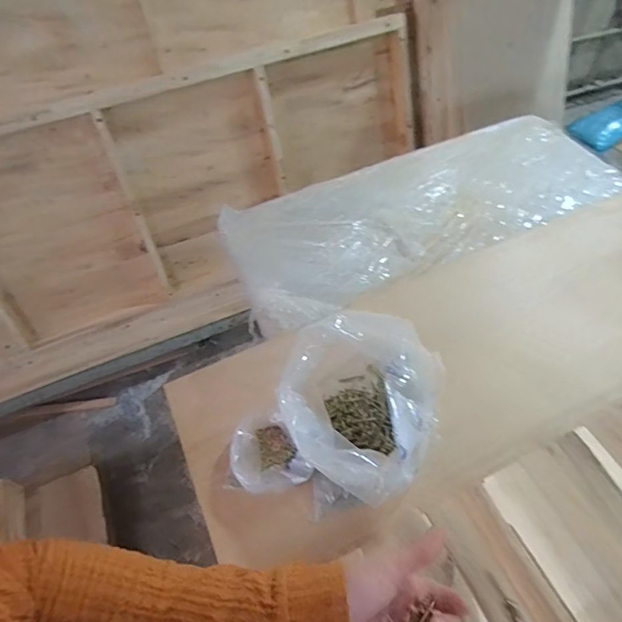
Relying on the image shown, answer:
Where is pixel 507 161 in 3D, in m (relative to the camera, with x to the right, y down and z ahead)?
(0.419, -0.320, 1.002)

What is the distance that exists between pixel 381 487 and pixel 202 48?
1.128 meters

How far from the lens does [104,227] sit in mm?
1287

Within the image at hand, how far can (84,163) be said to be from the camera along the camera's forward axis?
120.4 centimetres

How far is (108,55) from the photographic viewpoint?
3.562 feet

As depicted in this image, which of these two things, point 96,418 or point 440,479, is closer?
point 440,479

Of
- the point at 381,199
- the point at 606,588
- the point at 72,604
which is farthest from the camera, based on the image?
the point at 381,199

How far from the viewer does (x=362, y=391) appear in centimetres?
64.7

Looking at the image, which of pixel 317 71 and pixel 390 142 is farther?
pixel 390 142

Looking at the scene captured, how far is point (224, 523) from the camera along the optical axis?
0.570m

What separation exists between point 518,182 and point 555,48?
2.487 ft

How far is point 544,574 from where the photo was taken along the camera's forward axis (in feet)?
1.669

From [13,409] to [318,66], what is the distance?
50.86 inches

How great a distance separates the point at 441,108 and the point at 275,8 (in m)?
0.584

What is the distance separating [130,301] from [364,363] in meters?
0.938

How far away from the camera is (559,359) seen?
2.213ft

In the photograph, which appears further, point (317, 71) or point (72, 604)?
point (317, 71)

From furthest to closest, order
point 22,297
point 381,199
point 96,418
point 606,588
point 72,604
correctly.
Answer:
point 96,418
point 22,297
point 381,199
point 606,588
point 72,604

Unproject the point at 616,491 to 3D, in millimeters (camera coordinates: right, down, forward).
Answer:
(346, 204, 555)

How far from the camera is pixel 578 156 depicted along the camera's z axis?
1019 millimetres

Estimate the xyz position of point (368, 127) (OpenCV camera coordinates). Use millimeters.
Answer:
(176, -567, 1429)

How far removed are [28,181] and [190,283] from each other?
0.497m

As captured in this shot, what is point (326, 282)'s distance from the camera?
2.710 feet
